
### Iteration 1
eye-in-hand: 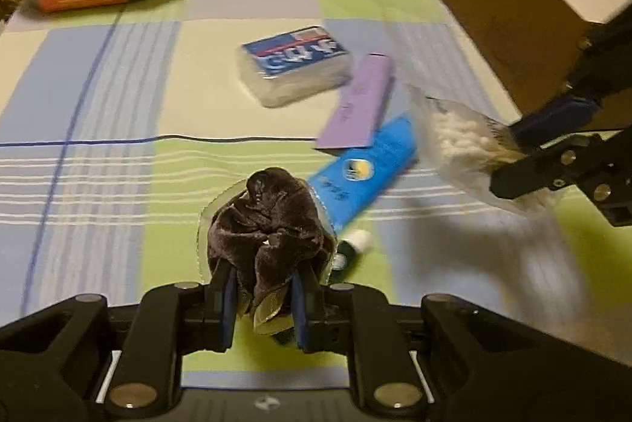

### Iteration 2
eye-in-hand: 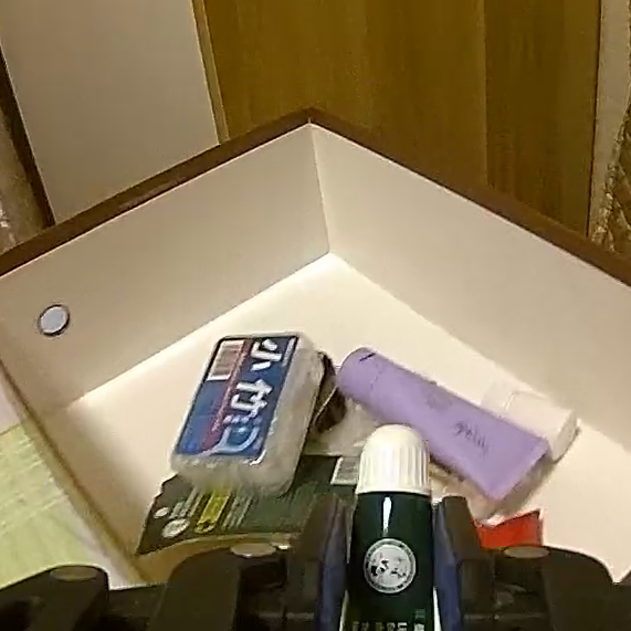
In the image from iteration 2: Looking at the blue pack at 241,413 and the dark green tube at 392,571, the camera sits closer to the dark green tube.
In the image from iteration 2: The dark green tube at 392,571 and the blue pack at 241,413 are 269 millimeters apart.
